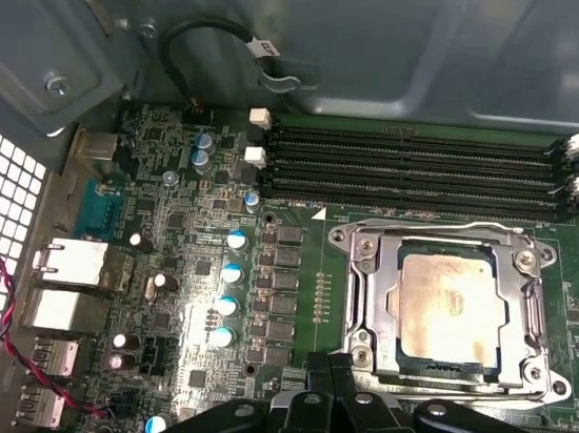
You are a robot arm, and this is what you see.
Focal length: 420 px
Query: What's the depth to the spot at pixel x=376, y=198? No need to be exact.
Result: Close to 19 centimetres.
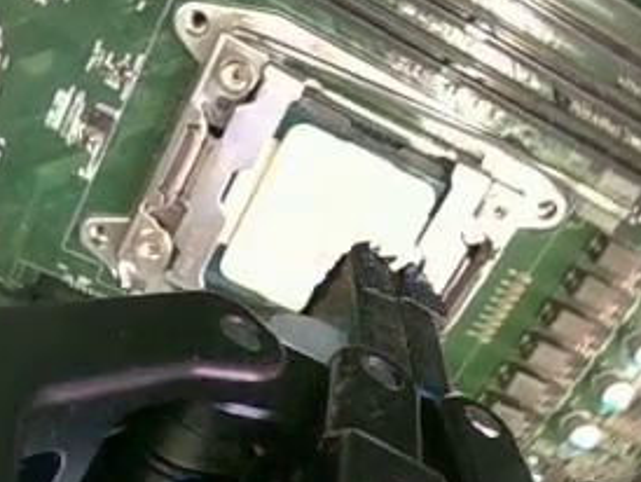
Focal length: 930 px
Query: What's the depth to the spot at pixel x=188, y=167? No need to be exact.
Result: Close to 22 centimetres.
